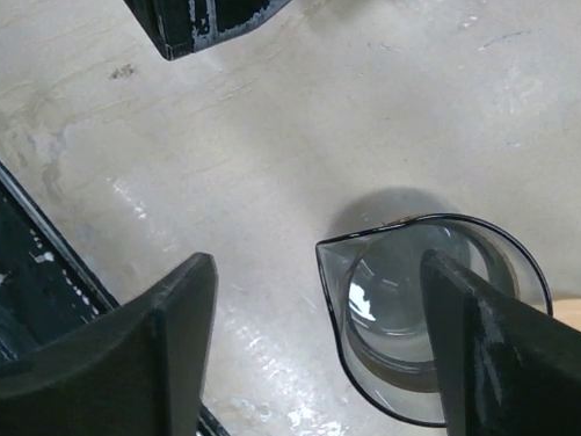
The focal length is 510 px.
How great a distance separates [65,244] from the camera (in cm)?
30.9

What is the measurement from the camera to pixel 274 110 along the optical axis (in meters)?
0.29

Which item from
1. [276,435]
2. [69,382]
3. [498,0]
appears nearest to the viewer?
[69,382]

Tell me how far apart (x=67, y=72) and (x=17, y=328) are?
15.6 centimetres

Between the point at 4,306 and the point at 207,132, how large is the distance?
163 mm

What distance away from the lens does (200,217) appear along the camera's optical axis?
0.982 feet

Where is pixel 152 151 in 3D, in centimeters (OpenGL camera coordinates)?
(-8.0, 3.8, -30.1)

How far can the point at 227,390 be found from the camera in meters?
0.30

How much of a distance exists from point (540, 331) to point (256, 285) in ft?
0.69

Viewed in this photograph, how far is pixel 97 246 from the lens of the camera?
1.005 feet

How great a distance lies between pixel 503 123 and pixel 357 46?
0.09m

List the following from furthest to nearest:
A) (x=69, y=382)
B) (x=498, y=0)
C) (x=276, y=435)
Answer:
(x=276, y=435)
(x=498, y=0)
(x=69, y=382)

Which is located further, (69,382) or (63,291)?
(63,291)

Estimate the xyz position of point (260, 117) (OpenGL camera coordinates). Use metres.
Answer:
(-0.017, 0.057, -0.293)

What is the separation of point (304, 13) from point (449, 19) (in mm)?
81

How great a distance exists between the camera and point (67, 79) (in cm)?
30.4

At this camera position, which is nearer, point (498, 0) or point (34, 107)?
point (498, 0)

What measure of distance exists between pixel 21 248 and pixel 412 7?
10.52 inches

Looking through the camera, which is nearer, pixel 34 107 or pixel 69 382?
pixel 69 382

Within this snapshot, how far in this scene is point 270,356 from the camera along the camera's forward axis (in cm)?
29.8

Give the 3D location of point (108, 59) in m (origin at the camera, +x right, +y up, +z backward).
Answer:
(-0.105, 0.091, -0.301)

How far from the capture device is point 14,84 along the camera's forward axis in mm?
308

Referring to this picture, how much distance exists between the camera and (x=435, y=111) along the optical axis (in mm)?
283
